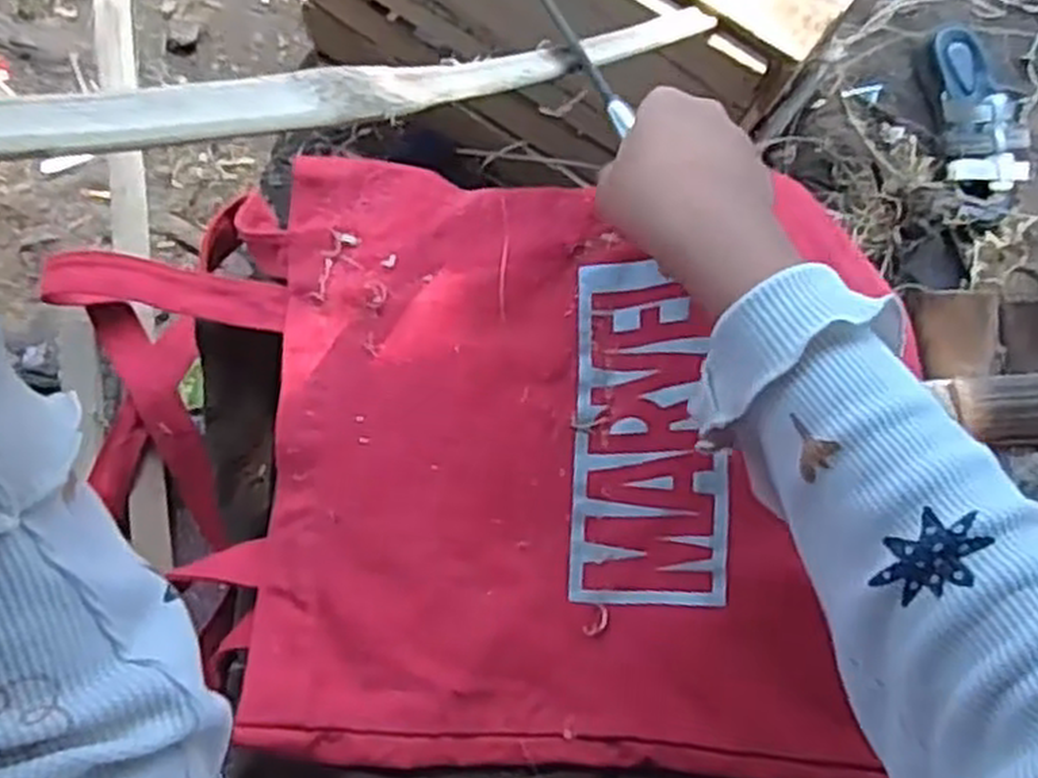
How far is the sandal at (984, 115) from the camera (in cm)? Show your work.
Edges: (959, 26), (992, 227)
Actual span ≈ 24.4 cm
Span in the image = sqrt((992 - 959)^2 + (227 - 26)^2) = 204 px
Focal length ≈ 940 px
Depth = focal length * actual span / span in the image = 940 * 24.4 / 204 = 112.4 cm
